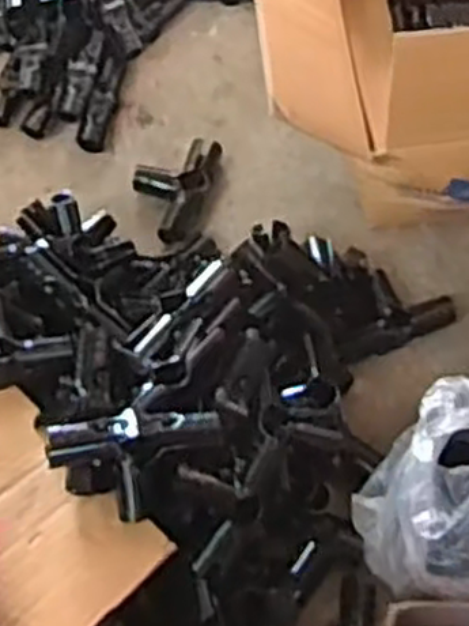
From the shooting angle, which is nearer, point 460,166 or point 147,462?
point 147,462

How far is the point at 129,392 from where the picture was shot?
0.829m

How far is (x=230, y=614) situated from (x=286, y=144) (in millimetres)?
563

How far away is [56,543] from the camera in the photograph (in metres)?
0.782

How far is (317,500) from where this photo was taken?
860 millimetres

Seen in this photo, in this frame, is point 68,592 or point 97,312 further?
point 97,312

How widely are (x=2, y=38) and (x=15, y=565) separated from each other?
697 millimetres

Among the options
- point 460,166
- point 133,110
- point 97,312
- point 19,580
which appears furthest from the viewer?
point 133,110

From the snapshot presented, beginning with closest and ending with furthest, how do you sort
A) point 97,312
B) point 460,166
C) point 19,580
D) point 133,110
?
point 19,580 < point 97,312 < point 460,166 < point 133,110

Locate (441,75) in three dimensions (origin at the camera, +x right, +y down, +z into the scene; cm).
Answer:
(20.1, -23.1, 93.4)

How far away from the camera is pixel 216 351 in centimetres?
83.6

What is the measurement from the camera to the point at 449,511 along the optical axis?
803 millimetres

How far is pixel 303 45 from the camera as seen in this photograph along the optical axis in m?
0.990

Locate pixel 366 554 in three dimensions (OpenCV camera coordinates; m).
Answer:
(0.116, 0.211, 0.873)

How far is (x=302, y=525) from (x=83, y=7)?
2.243 feet

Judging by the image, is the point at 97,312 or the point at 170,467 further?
the point at 97,312

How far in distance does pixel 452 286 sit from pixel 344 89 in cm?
24.2

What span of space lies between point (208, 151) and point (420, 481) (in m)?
0.478

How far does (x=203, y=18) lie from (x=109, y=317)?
1.703ft

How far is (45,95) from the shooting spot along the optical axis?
115.0 cm

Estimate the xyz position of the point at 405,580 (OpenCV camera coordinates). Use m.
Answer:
(0.146, 0.227, 0.846)

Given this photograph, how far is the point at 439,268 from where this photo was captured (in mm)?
1067

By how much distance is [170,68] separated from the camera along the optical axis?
1210mm
